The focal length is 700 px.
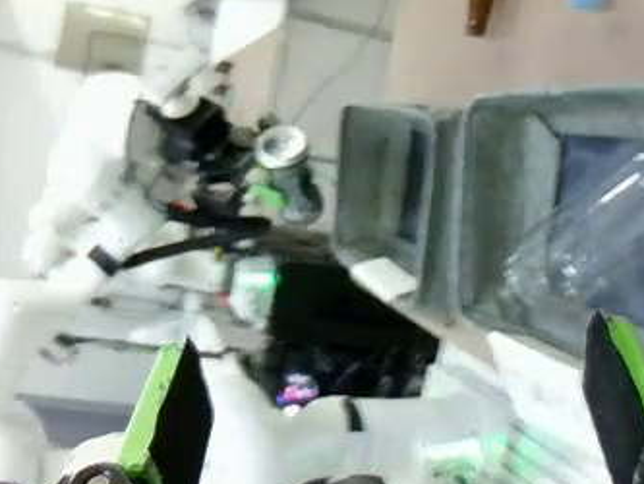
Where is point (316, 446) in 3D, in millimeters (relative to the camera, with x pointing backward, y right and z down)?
(-931, -10, 276)

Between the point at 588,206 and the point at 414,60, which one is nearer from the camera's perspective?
the point at 588,206

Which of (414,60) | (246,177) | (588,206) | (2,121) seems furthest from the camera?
(2,121)

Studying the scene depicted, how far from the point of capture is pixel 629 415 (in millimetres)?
115

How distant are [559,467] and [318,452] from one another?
1.049 ft

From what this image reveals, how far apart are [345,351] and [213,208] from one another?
146.6 centimetres

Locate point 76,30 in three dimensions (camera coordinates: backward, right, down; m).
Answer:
(-5.354, -2.024, -1.686)

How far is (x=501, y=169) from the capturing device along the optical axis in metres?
0.684

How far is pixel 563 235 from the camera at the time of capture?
65.6cm

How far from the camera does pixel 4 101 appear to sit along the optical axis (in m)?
5.289

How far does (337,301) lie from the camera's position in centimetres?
207.3

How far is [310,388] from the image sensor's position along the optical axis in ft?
8.103

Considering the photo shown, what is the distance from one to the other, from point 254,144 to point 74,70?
17.092 feet

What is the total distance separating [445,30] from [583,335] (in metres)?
0.521

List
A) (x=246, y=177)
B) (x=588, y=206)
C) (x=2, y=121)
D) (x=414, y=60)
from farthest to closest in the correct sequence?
(x=2, y=121)
(x=414, y=60)
(x=246, y=177)
(x=588, y=206)

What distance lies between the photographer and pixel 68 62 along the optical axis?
538.0 centimetres

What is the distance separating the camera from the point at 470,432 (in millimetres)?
974

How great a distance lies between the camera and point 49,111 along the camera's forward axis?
5403mm

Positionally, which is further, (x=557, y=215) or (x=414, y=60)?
(x=414, y=60)

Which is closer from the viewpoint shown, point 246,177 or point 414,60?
point 246,177

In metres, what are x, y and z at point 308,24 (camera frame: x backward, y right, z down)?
(-2.681, -0.059, -0.849)

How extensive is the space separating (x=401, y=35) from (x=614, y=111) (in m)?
0.594

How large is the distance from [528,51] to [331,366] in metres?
1.654
